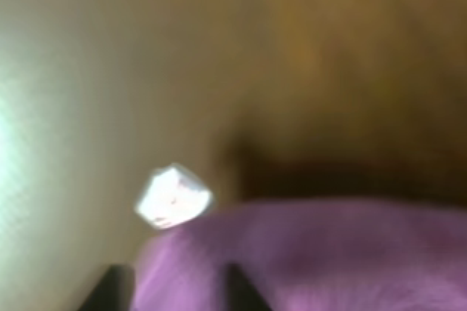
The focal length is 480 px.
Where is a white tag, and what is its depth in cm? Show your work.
Position in the image: (173, 196)
Endpoints: (149, 222), (196, 175)
Size in pixels = √((196 − 149)² + (222 − 175)²) = 66 px
Actual size ≈ 2.7 cm
Depth = focal length × actual size / size in pixels = 480 × 2.7 / 66 = 19.6 cm
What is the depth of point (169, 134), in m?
0.19
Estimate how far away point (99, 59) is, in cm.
18.5
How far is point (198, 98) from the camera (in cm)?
18.4
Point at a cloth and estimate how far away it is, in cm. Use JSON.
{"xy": [408, 302], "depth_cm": 17.7}
